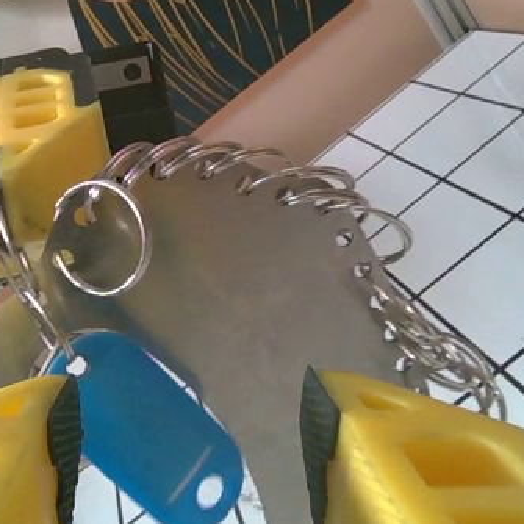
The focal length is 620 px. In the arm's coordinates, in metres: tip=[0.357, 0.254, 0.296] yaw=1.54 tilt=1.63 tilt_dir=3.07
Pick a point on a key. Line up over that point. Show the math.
Key: pixel (149, 430)
Where the gripper would land: below the image
Error right in the image ≈ -0.026 m
Error up in the image ≈ 0.027 m
Image right, in the arm's axes = (cos(yaw), sin(yaw)) = (cos(1.54), sin(1.54)) = (0.031, 1.000)
Image up, in the arm's axes = (-sin(yaw), cos(yaw)) = (-1.000, 0.031)
Move = error right × image right + error up × image up = -0.026 × (0.031, 1.000) + 0.027 × (-1.000, 0.031) = (-0.028, -0.025) m
Goal = tip + move = (0.357, 0.254) + (-0.028, -0.025) = (0.329, 0.229) m
Length of the move = √((-0.028)² + (-0.025)²) = 0.038 m
Lined up to begin with (within 0.02 m)? 0.038 ≥ 0.02, so no
